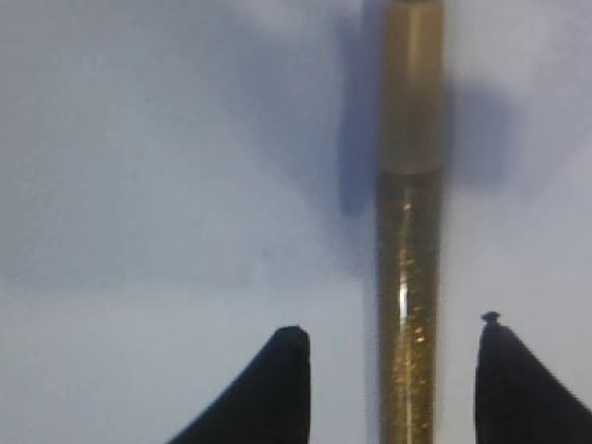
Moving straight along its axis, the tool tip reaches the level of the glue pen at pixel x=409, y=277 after 24 millimetres.
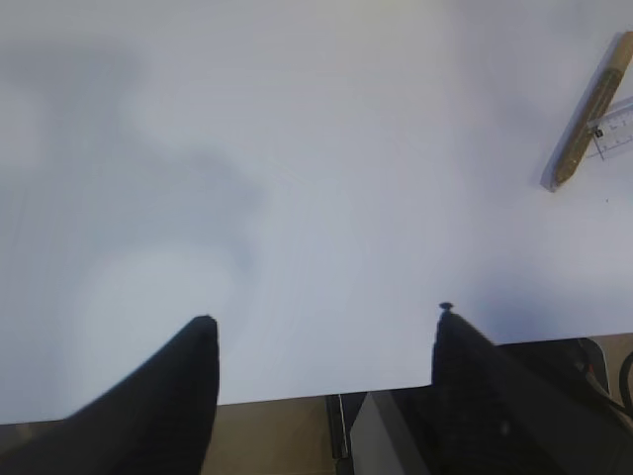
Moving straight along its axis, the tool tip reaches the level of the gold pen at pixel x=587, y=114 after 259 millimetres.
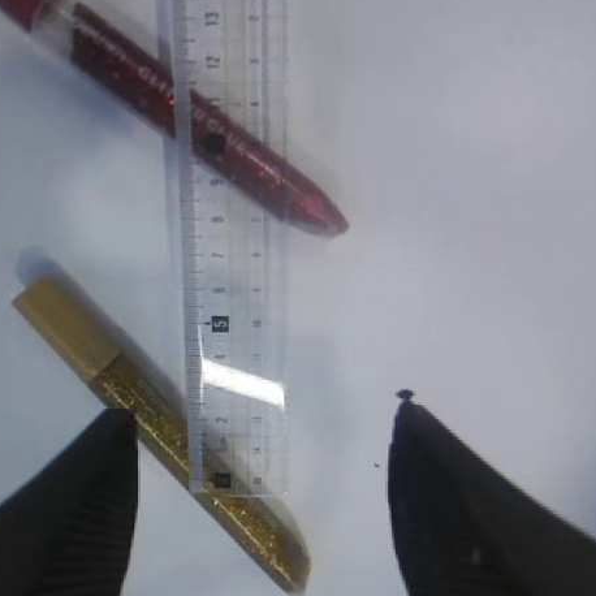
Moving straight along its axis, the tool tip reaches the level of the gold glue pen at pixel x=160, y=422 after 65 millimetres.
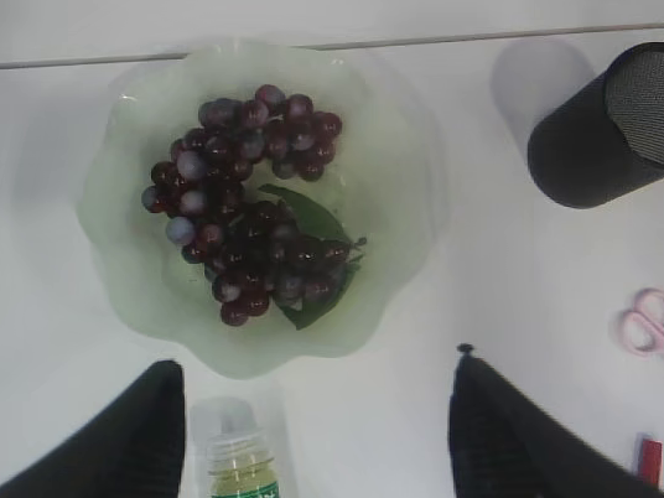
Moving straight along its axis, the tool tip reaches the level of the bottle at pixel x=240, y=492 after 177 millimetres.
